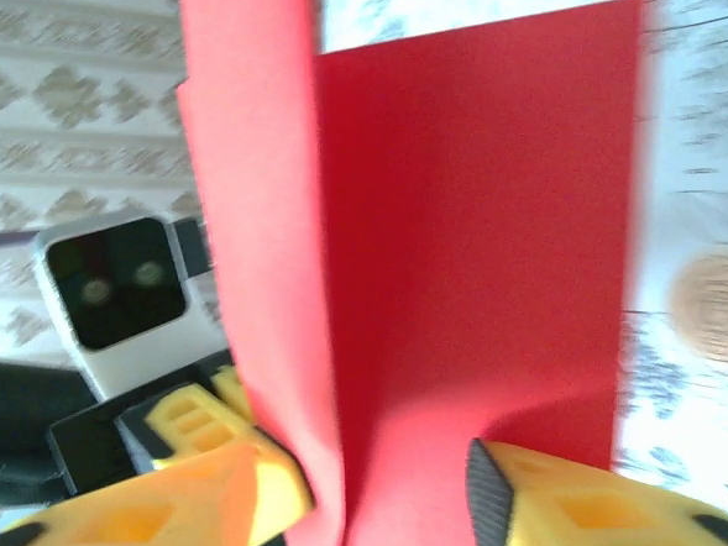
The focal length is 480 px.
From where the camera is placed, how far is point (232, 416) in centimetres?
14.2

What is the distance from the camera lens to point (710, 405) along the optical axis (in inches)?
6.33

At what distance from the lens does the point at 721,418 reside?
15.8 centimetres

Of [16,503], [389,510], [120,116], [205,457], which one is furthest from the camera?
[120,116]

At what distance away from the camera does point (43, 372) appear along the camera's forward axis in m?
0.230

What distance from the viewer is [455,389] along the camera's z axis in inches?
3.51

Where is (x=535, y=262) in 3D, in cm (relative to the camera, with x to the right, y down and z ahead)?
(2.9, -0.2, 8.0)

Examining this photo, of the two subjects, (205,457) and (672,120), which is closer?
(205,457)

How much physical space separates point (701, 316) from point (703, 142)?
5.8 centimetres

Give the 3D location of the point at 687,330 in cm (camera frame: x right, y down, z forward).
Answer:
(11.3, 2.0, 16.7)

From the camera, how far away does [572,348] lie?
0.271 feet

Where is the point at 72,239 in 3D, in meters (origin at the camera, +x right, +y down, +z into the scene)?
(-0.096, -0.011, 0.156)

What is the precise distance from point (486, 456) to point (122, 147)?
2.046ft

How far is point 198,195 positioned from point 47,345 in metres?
0.269

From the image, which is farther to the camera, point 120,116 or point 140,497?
point 120,116

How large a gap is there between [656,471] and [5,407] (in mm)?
273

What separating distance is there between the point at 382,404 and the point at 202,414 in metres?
0.076

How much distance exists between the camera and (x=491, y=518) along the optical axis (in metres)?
0.081

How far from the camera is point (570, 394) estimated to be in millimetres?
84

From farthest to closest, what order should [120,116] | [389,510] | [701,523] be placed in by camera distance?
1. [120,116]
2. [389,510]
3. [701,523]

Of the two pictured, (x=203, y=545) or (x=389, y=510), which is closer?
(x=203, y=545)

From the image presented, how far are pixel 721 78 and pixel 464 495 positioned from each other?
0.155 meters

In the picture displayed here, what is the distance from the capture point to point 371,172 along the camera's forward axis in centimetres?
8.3
